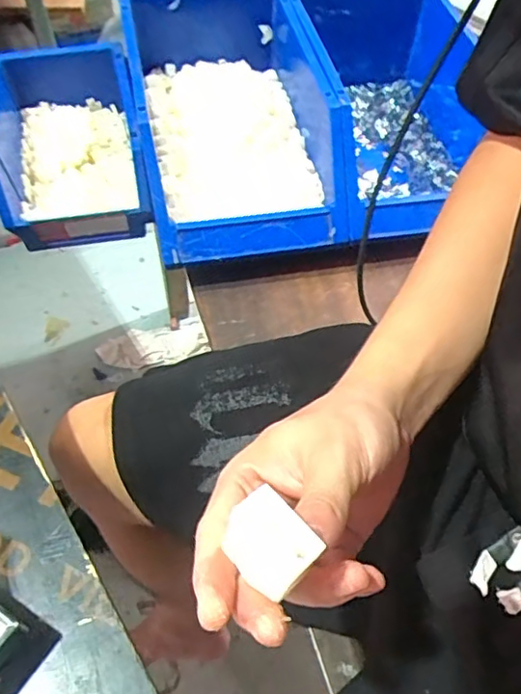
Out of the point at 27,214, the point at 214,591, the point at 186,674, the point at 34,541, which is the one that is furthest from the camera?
the point at 186,674

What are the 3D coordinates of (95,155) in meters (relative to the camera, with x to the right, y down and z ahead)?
(-0.193, -0.225, 0.708)

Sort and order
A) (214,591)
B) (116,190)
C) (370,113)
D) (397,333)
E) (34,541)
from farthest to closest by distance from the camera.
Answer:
(370,113)
(116,190)
(34,541)
(397,333)
(214,591)

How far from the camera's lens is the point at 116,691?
1.000ft

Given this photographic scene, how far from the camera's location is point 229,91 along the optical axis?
0.76m

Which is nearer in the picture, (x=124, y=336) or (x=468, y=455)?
(x=468, y=455)

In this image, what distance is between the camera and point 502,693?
0.30m

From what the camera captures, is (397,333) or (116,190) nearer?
(397,333)

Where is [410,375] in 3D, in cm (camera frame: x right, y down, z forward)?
(8.2, 1.6, 31.0)

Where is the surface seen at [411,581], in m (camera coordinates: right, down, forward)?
(0.104, 0.163, 0.384)

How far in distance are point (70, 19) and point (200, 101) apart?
0.93m

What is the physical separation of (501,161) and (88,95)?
540 mm

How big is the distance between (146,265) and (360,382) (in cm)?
112.7

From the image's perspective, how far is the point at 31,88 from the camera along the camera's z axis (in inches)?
27.87

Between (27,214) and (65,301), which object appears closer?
(27,214)

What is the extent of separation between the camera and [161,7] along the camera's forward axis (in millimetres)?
710

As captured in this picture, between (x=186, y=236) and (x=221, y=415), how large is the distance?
244 millimetres

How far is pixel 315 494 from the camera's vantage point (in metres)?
0.23

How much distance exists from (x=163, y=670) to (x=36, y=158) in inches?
30.55

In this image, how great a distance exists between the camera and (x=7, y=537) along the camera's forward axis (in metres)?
0.35

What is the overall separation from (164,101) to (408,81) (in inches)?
13.97

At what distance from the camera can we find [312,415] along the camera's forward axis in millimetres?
275

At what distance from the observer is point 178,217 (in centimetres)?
67.5
